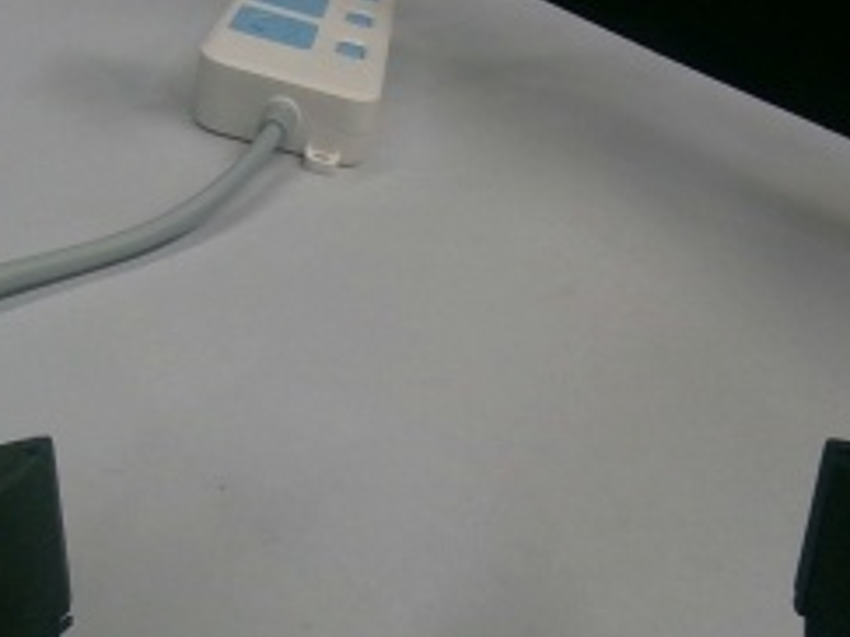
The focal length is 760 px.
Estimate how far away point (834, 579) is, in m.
0.09
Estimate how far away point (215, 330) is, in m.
0.22
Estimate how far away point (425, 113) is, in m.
0.36
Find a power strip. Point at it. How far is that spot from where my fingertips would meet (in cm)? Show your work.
Where the fingertips would meet: pixel (425, 463), depth ≈ 11.4 cm
Power strip: pixel (295, 47), depth ≈ 30.5 cm
Ahead = object depth - fingertip depth = 30.5 - 11.4 = 19.1 cm
Right of the fingertips ≈ -3.6 cm
Down from the fingertips ≈ -15.5 cm
Straight-line distance = √(ahead² + right² + down²) = √(19.1² + (-3.6)² + (-15.5)²) = 24.9 cm
